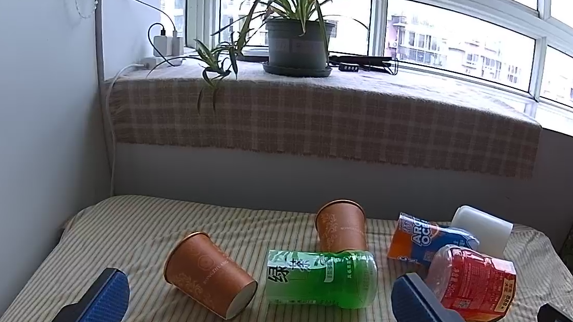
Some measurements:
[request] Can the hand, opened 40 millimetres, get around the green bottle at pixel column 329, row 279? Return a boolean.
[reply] False
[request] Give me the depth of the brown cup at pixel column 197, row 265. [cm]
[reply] 31.3 centimetres.
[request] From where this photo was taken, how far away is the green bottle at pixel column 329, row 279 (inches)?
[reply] 12.2 inches.
